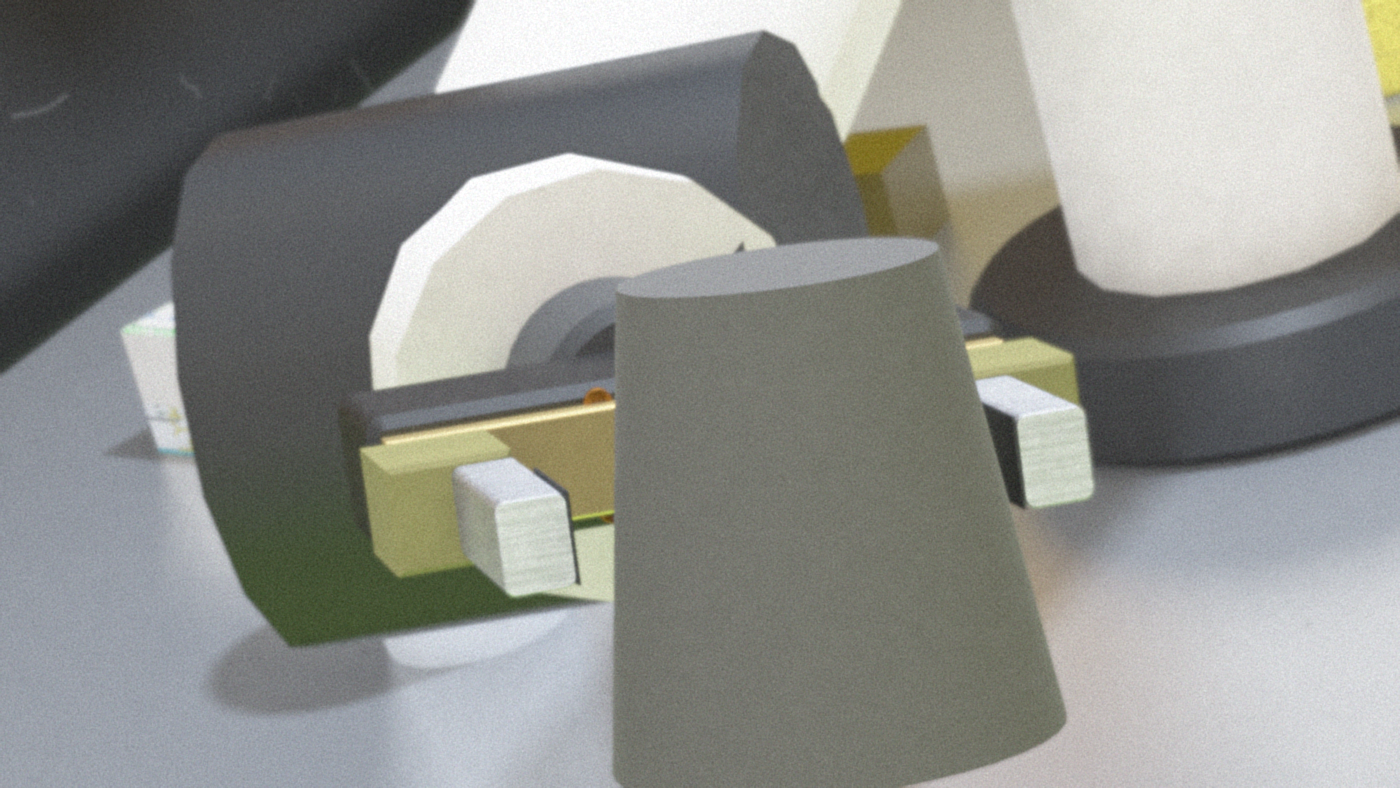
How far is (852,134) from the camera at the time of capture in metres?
1.495

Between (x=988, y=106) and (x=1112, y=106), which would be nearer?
(x=1112, y=106)

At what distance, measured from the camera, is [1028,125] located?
1555 mm

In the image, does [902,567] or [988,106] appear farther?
[988,106]

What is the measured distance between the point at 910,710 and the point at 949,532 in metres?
0.029

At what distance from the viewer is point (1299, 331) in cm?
125.5

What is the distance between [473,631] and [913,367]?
18.47 inches

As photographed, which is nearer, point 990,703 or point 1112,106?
point 990,703

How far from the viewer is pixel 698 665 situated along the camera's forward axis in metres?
0.820

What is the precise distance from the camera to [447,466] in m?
0.880

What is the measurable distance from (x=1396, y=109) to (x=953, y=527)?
0.687m

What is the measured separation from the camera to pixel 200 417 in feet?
3.382

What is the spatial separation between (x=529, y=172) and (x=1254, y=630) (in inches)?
9.72

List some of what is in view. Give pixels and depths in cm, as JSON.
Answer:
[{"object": "cup", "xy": [813, 530], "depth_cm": 81.2}]

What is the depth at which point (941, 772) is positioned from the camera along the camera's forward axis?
816 millimetres

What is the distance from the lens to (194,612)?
4.462 ft

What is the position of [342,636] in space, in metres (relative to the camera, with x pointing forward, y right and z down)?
(1.062, -0.072, 0.049)

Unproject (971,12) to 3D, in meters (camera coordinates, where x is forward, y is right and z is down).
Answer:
(1.676, 0.087, -0.122)
